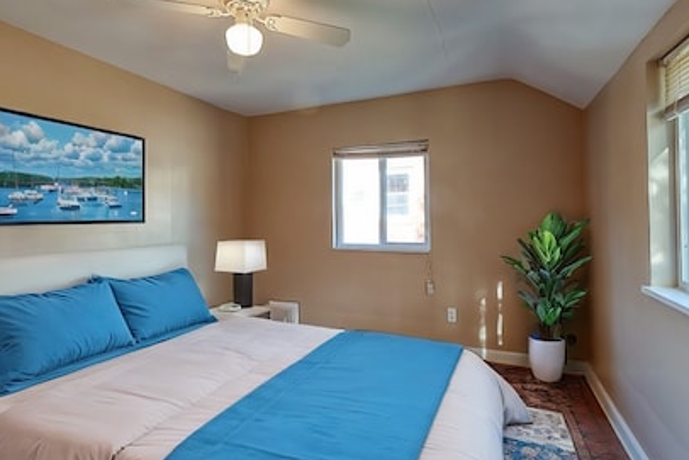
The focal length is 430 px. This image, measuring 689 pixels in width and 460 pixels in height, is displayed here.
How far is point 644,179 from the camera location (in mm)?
2284

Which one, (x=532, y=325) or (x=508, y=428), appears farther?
(x=532, y=325)

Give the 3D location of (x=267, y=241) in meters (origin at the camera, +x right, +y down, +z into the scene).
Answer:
(-0.85, 0.11, 4.62)

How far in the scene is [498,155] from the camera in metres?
3.78

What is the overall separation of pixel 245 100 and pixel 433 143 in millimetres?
1836

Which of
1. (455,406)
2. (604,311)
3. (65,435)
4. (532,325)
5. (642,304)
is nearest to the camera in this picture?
(65,435)

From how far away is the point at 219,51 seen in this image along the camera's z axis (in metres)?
2.82

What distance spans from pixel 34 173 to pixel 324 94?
2412 millimetres

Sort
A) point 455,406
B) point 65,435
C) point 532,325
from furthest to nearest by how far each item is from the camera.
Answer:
1. point 532,325
2. point 455,406
3. point 65,435

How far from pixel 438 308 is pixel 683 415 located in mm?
2161

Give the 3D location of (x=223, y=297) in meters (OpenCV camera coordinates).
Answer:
(-1.22, 0.66, 4.26)

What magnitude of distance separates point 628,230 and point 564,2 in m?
1.33

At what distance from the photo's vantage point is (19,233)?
252 cm

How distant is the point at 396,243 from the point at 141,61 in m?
2.70

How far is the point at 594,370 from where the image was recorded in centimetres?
345

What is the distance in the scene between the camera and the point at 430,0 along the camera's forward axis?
2.21m

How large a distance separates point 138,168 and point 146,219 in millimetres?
419

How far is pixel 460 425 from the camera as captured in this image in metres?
1.73

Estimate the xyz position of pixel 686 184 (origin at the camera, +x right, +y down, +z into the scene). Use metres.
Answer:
(1.64, -0.23, 2.15)

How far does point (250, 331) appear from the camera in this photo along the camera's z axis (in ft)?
9.35

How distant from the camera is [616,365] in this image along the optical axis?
9.45ft

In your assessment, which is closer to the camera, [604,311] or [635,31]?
[635,31]

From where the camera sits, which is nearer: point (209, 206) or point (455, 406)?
point (455, 406)
